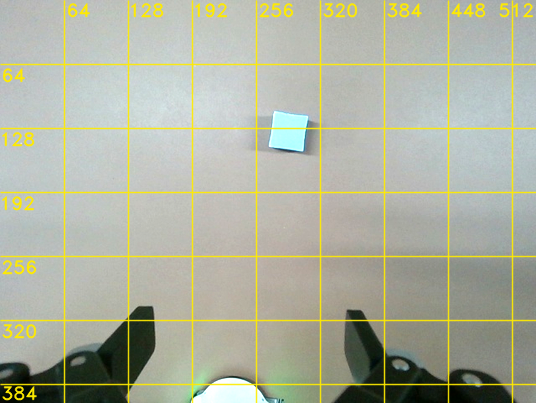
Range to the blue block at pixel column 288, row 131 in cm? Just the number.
54.9
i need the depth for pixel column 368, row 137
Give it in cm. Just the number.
60.0
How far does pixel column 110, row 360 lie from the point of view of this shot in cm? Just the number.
11.3
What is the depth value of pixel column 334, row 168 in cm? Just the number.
61.3
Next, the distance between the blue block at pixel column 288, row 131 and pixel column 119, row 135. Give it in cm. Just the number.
33.4
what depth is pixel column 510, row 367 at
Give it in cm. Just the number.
65.5
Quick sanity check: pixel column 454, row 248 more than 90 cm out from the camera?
no
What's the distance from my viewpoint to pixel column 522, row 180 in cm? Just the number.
59.5
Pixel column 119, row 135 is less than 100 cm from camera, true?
yes
